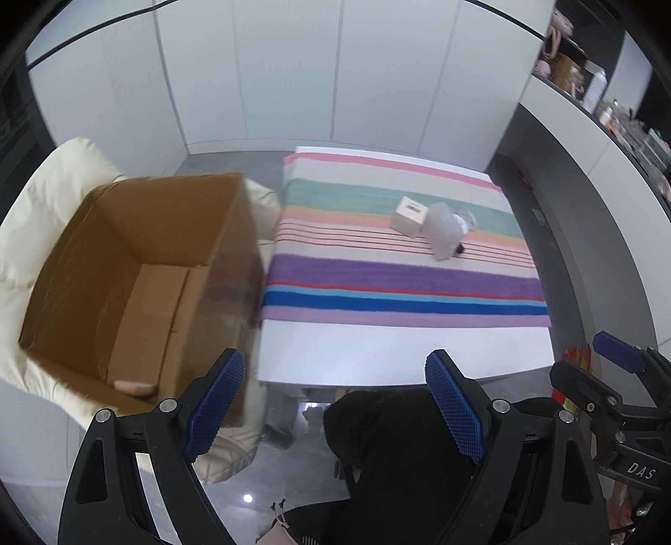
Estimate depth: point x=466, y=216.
around 48.9 cm
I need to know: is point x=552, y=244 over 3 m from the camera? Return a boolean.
false
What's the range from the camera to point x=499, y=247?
around 47.1 cm
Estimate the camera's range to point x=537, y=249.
around 109.5 cm
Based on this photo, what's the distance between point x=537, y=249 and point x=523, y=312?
around 106.0 cm
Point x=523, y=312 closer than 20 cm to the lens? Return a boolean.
false
